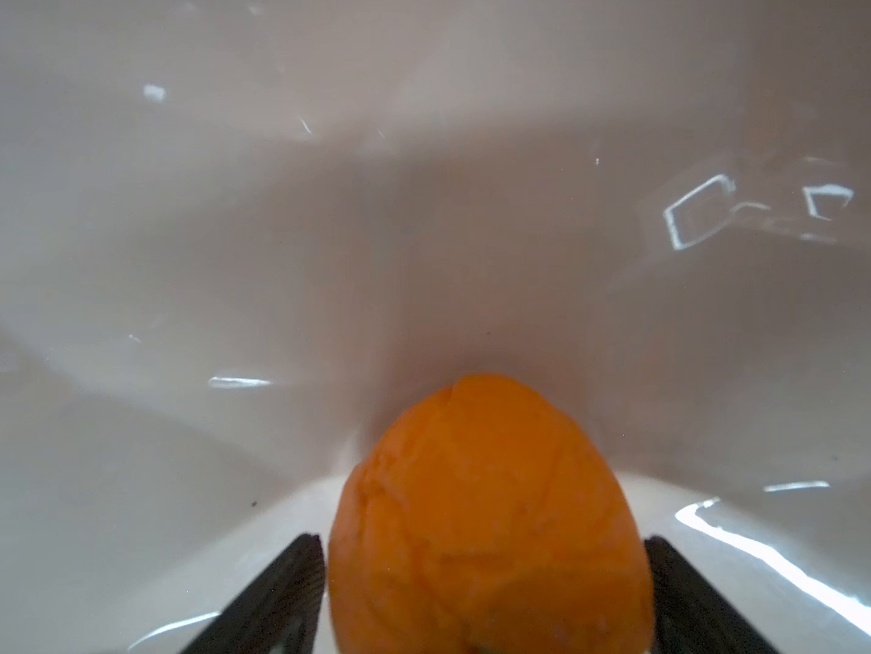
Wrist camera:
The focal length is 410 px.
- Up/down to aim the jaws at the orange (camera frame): up
